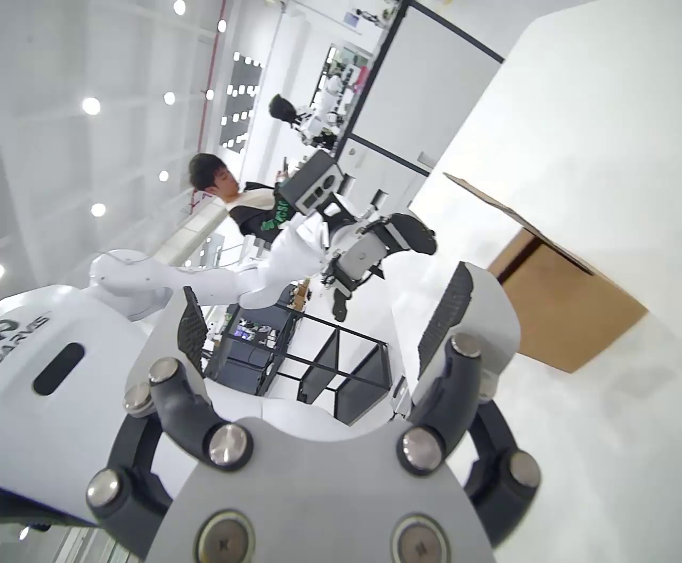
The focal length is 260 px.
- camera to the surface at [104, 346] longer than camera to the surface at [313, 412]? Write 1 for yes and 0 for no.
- 0
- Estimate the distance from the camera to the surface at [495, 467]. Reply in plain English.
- From the viewpoint of this photo, the surface at [495, 467] is 64 millimetres away.
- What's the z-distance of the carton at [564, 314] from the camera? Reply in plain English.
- In camera coordinates, the carton at [564, 314] has a depth of 175 millimetres.
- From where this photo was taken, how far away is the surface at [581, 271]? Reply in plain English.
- The range from the camera to the surface at [581, 271] is 157 millimetres.
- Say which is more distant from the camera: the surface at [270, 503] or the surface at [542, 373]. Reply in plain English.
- Given the surface at [270, 503] and the surface at [542, 373], the farther one from the lens is the surface at [542, 373].
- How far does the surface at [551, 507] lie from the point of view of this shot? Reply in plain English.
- Relative to the camera, the surface at [551, 507] sits at a depth of 179 millimetres.
